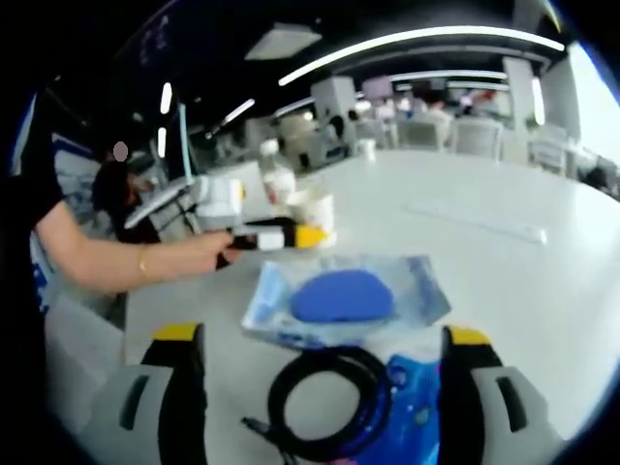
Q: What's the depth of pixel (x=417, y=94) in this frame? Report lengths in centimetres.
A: 226.9 centimetres.
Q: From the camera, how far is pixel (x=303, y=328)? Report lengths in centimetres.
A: 19.4 centimetres.
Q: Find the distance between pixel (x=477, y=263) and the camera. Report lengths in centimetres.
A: 21.0 centimetres.
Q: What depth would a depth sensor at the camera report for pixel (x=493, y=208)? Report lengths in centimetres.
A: 29.8 centimetres.
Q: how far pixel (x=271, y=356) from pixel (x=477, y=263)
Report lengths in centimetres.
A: 27.1 centimetres.
